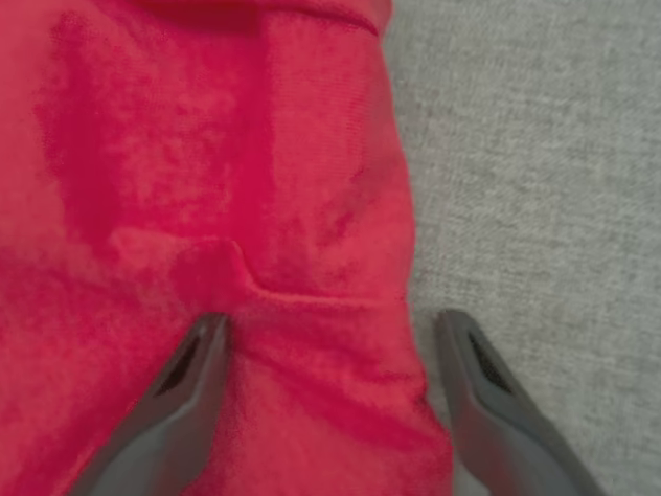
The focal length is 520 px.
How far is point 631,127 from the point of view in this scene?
0.105 meters

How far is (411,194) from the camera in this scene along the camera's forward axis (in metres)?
0.104

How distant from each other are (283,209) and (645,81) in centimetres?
7.9

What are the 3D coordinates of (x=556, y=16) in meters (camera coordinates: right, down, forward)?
(0.049, -0.050, 0.115)

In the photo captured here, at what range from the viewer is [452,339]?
0.294 feet

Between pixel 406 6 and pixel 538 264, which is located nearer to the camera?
pixel 538 264

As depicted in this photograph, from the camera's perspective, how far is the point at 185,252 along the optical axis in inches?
3.94

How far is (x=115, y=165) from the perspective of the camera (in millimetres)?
105

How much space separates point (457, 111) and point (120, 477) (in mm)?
91

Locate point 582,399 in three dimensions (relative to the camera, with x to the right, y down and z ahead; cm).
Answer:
(4.4, 2.6, 9.0)

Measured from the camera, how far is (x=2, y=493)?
8.9 cm

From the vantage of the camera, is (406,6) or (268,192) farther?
(406,6)

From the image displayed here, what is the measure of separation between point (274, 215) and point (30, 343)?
0.055 metres

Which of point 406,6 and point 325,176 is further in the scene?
point 406,6

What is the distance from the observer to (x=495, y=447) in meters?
0.075

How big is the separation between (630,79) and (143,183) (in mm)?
102

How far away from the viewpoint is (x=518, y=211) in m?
0.101

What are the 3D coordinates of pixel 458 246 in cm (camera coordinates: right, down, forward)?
(2.4, 0.0, 10.0)

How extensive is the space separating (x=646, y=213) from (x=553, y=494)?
59 mm

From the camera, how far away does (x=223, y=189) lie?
105 mm

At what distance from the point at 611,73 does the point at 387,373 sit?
77 millimetres
